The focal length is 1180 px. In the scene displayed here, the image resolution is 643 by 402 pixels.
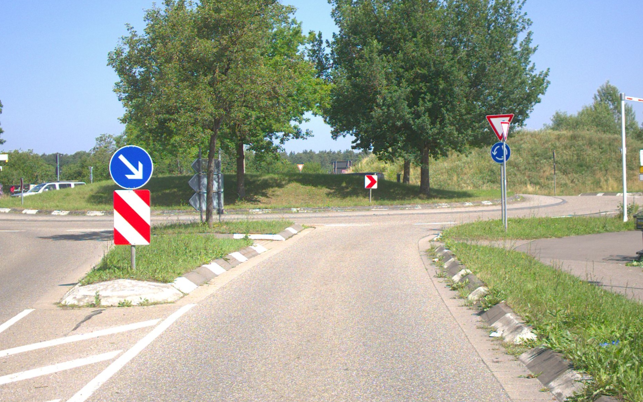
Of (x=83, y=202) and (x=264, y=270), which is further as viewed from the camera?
(x=83, y=202)

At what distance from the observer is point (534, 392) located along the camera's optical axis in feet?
28.2

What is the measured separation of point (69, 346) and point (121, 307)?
3.23m

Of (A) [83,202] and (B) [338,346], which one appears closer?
(B) [338,346]

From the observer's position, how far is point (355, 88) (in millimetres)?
47724

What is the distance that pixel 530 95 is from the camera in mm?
46970

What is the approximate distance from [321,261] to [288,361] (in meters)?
12.1

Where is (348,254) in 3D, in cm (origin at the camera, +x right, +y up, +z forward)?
(55, -110, 2431)

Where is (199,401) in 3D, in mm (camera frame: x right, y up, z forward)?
(-832, -1360, 8073)

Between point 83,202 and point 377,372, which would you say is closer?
point 377,372

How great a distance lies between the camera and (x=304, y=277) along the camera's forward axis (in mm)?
18102

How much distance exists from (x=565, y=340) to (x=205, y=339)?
10.9 ft

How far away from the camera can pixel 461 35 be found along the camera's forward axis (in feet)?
155

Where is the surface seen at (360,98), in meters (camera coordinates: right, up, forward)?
(1.57, 4.11, 47.91)

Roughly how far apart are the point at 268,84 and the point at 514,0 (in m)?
21.3

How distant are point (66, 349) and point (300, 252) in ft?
47.6

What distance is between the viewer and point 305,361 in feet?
32.6

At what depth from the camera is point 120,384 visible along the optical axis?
8710 mm

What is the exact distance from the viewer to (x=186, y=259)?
18443 mm

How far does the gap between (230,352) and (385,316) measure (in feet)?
10.5

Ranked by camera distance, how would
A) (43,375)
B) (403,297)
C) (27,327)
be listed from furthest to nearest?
(403,297) > (27,327) > (43,375)

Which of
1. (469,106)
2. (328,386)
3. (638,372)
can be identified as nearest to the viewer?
(638,372)

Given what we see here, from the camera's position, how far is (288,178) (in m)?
49.6
